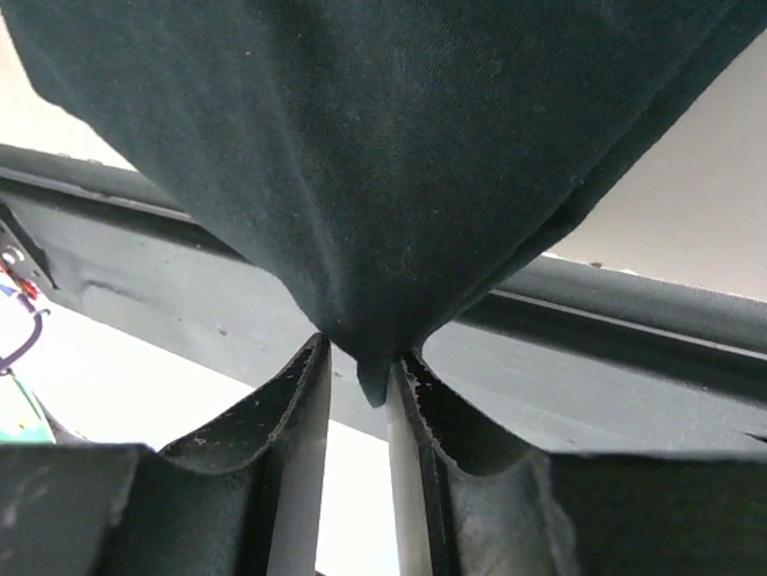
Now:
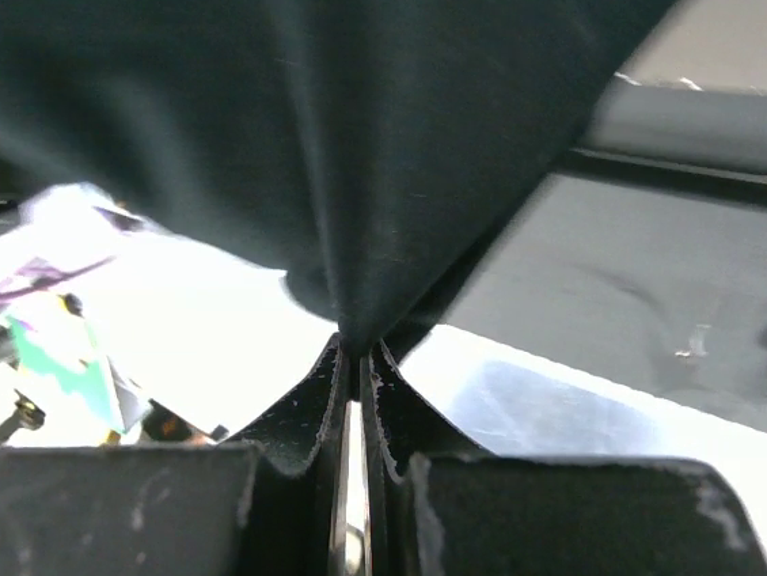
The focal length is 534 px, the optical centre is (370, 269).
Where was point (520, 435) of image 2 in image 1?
hidden
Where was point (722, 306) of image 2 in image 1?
hidden
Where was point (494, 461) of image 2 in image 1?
on the gripper
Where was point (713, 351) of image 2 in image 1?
hidden
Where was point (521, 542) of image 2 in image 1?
on the gripper
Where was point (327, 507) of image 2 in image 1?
on the gripper
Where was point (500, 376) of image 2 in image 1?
hidden
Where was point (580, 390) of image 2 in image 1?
hidden
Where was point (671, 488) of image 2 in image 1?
on the gripper
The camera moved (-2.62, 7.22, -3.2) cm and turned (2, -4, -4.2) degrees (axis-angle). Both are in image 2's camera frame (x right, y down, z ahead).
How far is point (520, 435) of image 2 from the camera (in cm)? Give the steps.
Same point in image 1: hidden, so can't triangulate
Estimated depth: about 34.9 cm
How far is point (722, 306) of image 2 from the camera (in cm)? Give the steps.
Same point in image 1: hidden, so can't triangulate
Estimated depth: about 21.3 cm
